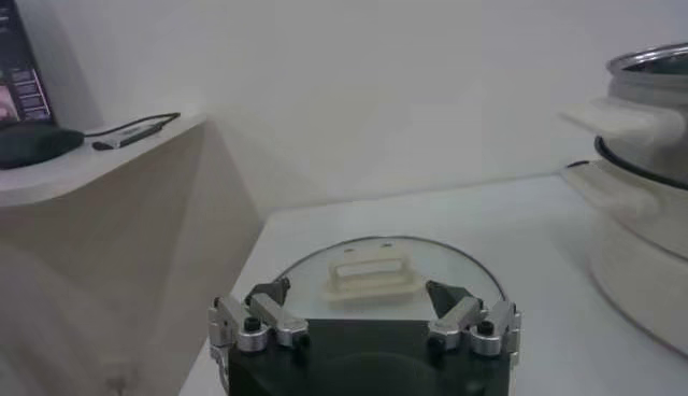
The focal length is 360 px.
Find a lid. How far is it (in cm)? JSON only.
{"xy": [359, 280], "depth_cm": 37.5}
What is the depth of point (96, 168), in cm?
36.1
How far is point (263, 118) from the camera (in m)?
0.61
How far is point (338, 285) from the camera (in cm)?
38.0
